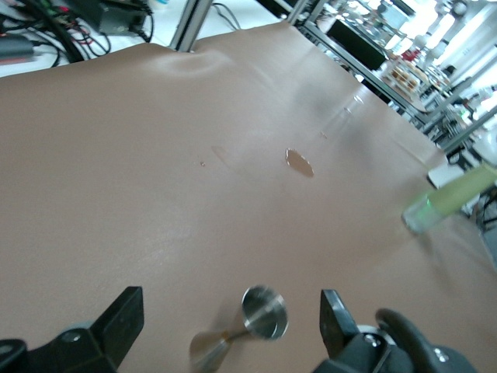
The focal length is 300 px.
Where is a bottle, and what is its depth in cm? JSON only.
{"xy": [450, 199], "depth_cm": 74.0}
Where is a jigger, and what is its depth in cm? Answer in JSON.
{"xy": [261, 314], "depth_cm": 26.8}
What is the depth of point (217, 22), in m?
1.09
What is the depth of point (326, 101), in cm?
115.0
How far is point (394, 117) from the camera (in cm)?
163.1
